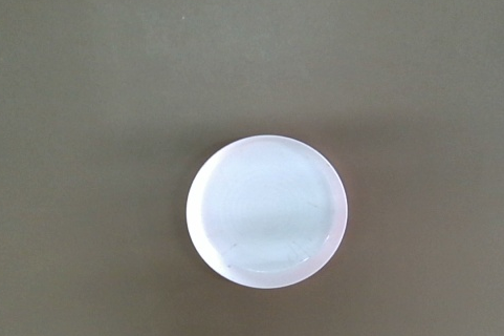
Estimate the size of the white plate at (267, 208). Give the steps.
Real size ~ 18.3 cm
Edge pixels: (187, 212), (346, 212)
Apparent size = 346 - 187 = 159 px
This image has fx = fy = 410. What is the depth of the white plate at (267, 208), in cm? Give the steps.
Depth = focal length * real size / apparent size = 410 * 18.3 / 159 = 47.2 cm
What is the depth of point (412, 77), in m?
0.44
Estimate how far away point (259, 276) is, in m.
0.50
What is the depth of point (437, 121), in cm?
46.0
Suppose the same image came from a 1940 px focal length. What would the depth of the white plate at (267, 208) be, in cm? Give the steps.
Depth = focal length * real size / apparent size = 1940 * 18.3 / 159 = 223.3 cm
